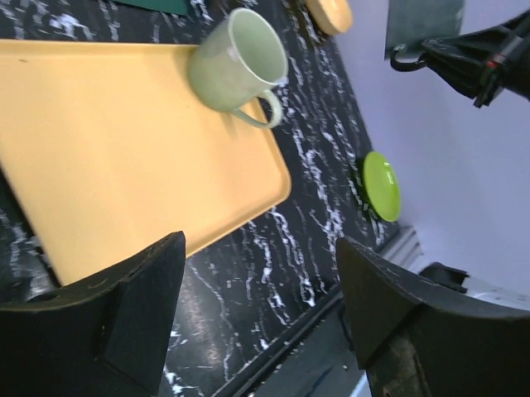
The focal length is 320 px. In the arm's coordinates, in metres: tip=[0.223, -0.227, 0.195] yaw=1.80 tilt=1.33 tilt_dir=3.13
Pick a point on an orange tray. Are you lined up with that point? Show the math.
Orange tray: pixel (117, 161)
Where the gripper would land if it went straight down: (111, 278)
Error right in the image ≈ -0.015 m
Error up in the image ≈ 0.105 m
Image right, in the arm's axes = (cos(yaw), sin(yaw)) = (cos(1.80), sin(1.80)) = (-0.227, 0.974)
Image up, in the arm's axes = (-sin(yaw), cos(yaw)) = (-0.974, -0.227)
Move = error right · image right + error up · image up = -0.015 · (-0.227, 0.974) + 0.105 · (-0.974, -0.227) = (-0.099, -0.038) m
New position = tip + move = (0.223, -0.227) + (-0.099, -0.038) = (0.124, -0.265) m
Length of the move = √((-0.099)² + (-0.038)²) = 0.106 m
Lined up (within 0.02 m)? 0.106 ≥ 0.02, so no
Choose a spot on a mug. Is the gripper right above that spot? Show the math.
Mug: pixel (240, 61)
Where the gripper would land if it went straight down: (111, 278)
Error right in the image ≈ 0.056 m
Error up in the image ≈ 0.212 m
Image right, in the arm's axes = (cos(yaw), sin(yaw)) = (cos(1.80), sin(1.80)) = (-0.227, 0.974)
Image up, in the arm's axes = (-sin(yaw), cos(yaw)) = (-0.974, -0.227)
Move = error right · image right + error up · image up = 0.056 · (-0.227, 0.974) + 0.212 · (-0.974, -0.227) = (-0.219, 0.006) m
New position = tip + move = (0.223, -0.227) + (-0.219, 0.006) = (0.004, -0.221) m
Length of the move = √((-0.219)² + 0.006²) = 0.219 m
Lined up (within 0.02 m)? 0.219 ≥ 0.02, so no
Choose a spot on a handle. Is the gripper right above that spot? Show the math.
Handle: pixel (267, 95)
Where the gripper would land if it went straight down: (111, 278)
Error right in the image ≈ 0.107 m
Error up in the image ≈ 0.207 m
Image right, in the arm's axes = (cos(yaw), sin(yaw)) = (cos(1.80), sin(1.80)) = (-0.227, 0.974)
Image up, in the arm's axes = (-sin(yaw), cos(yaw)) = (-0.974, -0.227)
Move = error right · image right + error up · image up = 0.107 · (-0.227, 0.974) + 0.207 · (-0.974, -0.227) = (-0.226, 0.057) m
New position = tip + move = (0.223, -0.227) + (-0.226, 0.057) = (-0.003, -0.170) m
Length of the move = √((-0.226)² + 0.057²) = 0.233 m
Lined up (within 0.02 m)? 0.233 ≥ 0.02, so no
